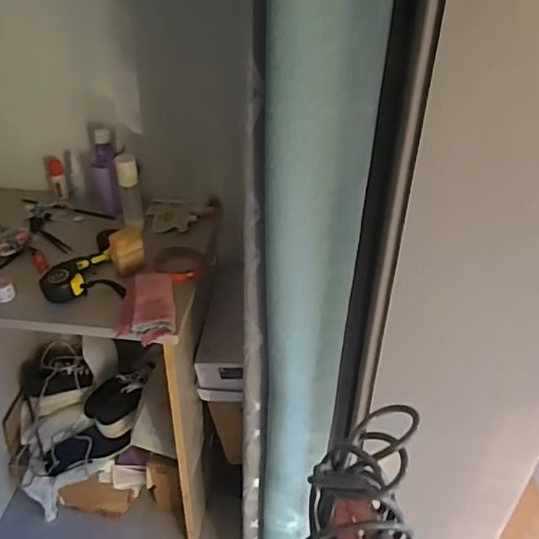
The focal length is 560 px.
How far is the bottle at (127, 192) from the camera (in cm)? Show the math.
Edge pixels: (124, 154), (134, 226)
Actual size ~ 14.9 cm
Apparent size = sqrt((134 - 124)**2 + (226 - 154)**2) = 73 px
Distance from the camera = focal length * actual size / apparent size = 560 * 14.9 / 73 = 114.3 cm
